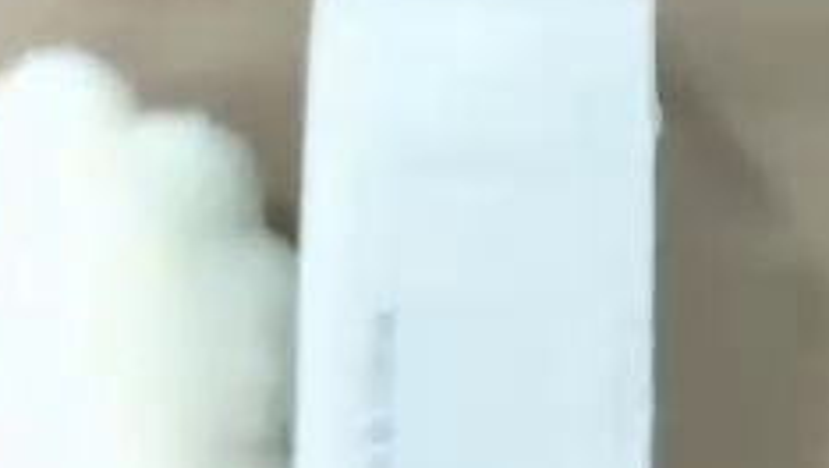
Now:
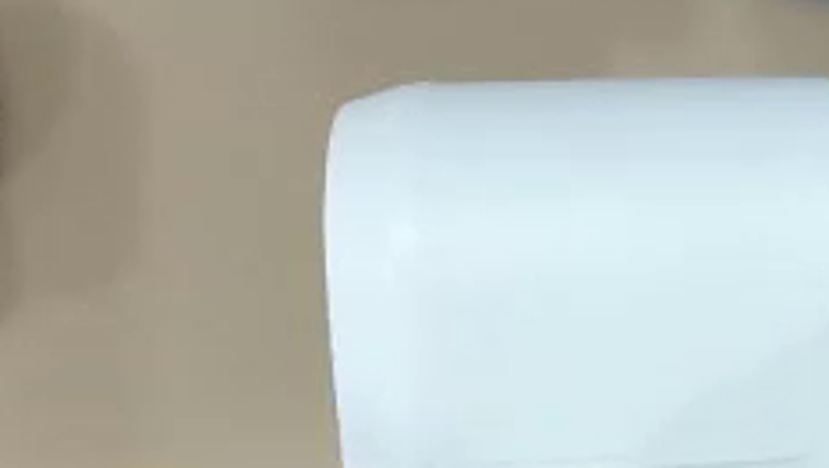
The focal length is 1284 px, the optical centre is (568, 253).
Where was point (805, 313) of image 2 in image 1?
moved
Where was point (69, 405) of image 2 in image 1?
out of view
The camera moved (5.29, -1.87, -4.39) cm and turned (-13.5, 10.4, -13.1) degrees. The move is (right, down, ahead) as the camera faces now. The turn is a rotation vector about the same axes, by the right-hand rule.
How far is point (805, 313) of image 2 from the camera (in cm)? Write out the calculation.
In image 1: it moved, so can't triangulate
Depth by eye ≈ 10.2 cm
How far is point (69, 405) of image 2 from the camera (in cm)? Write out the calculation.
In image 1: out of view, so can't triangulate
Depth by eye ≈ 28.5 cm
